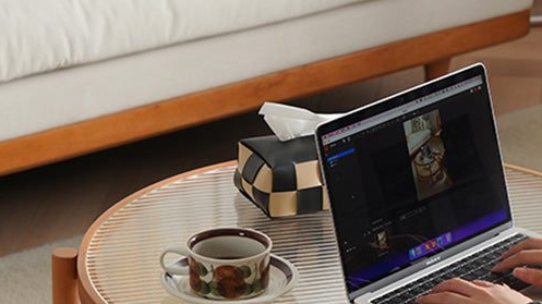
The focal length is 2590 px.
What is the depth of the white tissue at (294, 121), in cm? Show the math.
Opposite edges: (263, 103), (339, 116)
Physical span: about 9.6 cm
Span in the image = sqrt((339 - 263)^2 + (116 - 103)^2) = 77 px
Depth = focal length * physical span / span in the image = 2590 * 9.6 / 77 = 322.9 cm
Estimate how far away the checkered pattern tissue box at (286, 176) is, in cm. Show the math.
Opposite edges: (233, 178), (321, 178)
Physical span: about 10.8 cm
Span in the image = 321 - 233 = 88 px
Depth = focal length * physical span / span in the image = 2590 * 10.8 / 88 = 317.9 cm
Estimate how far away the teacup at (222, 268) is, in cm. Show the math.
Opposite edges: (159, 263), (270, 263)
Physical span: about 12.8 cm
Span in the image = 270 - 159 = 111 px
Depth = focal length * physical span / span in the image = 2590 * 12.8 / 111 = 298.7 cm
